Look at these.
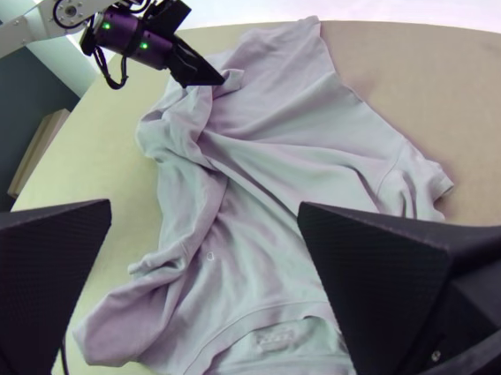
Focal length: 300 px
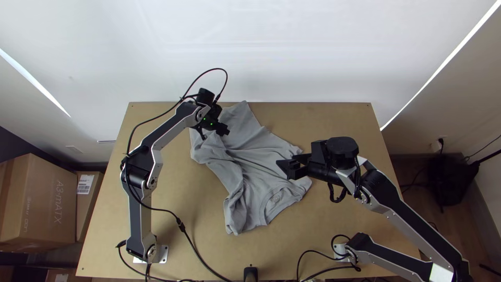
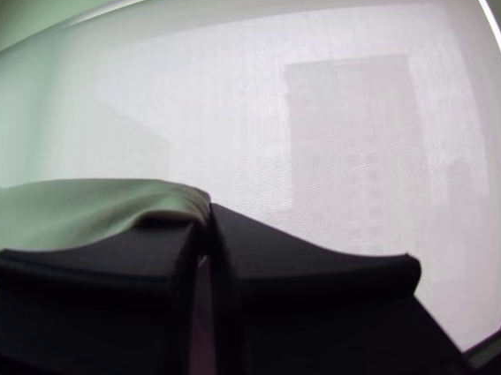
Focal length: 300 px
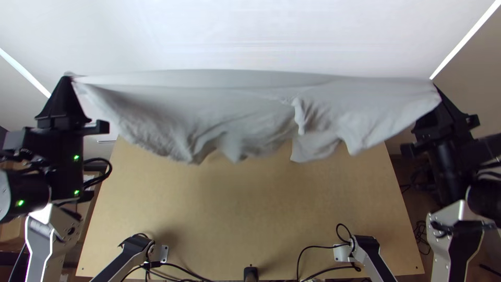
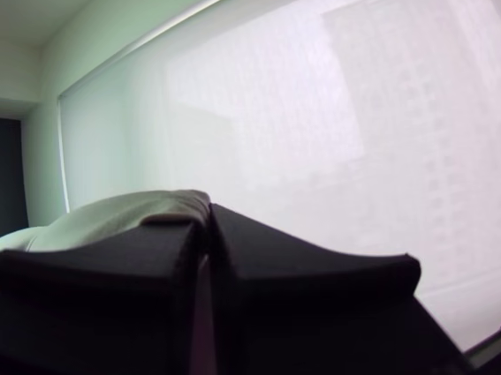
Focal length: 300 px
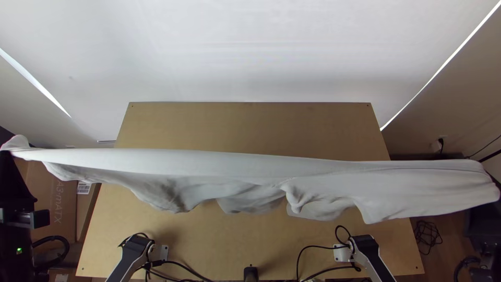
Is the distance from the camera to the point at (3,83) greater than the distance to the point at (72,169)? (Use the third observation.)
Yes.
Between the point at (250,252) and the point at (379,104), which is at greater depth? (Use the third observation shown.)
The point at (379,104).
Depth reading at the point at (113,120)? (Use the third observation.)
69 centimeters.
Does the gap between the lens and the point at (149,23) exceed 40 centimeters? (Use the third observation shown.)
Yes.
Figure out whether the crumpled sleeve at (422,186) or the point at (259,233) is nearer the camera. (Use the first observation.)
The crumpled sleeve at (422,186).
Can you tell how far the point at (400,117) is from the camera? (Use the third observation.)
56 centimeters.
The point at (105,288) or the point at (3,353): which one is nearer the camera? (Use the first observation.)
The point at (3,353).
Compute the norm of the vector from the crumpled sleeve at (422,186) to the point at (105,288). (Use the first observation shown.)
43 centimeters.
